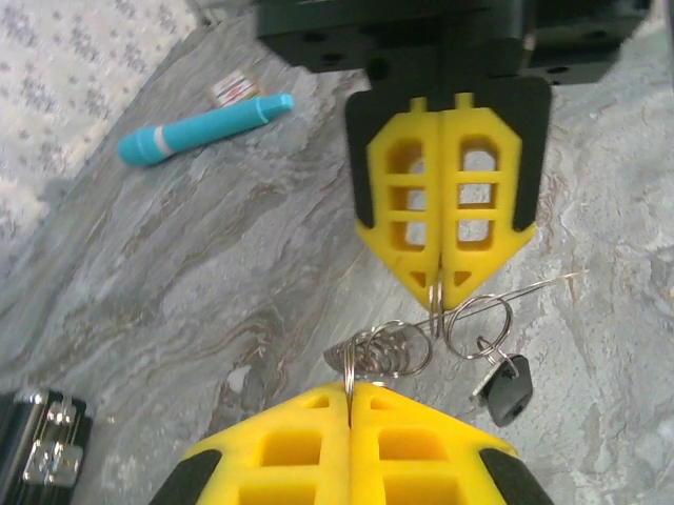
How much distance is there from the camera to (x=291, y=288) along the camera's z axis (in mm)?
350

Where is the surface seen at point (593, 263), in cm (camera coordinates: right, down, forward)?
(16.6, 0.7, 27.0)

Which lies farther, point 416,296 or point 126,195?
point 126,195

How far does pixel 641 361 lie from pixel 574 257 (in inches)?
2.97

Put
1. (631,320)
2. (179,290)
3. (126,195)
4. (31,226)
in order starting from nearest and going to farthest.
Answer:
(631,320) → (179,290) → (126,195) → (31,226)

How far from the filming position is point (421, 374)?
0.892 feet

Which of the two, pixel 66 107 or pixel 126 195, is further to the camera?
pixel 66 107

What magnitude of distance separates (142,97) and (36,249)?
302mm

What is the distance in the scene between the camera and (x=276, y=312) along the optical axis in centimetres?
34.2

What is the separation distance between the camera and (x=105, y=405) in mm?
354

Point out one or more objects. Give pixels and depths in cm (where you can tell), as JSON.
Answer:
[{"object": "keyring", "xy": [387, 348]}, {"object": "black-headed key", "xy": [506, 386], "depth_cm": 14.9}]

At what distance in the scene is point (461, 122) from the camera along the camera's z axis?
0.104 meters

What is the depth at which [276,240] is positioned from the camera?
1.272ft

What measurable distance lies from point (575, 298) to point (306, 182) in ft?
0.854

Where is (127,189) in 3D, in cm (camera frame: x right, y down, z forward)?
(-28.0, -8.3, 53.6)

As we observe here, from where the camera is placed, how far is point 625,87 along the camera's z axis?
33.8 cm

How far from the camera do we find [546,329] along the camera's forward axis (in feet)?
0.848

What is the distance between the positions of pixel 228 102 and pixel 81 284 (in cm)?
27.9
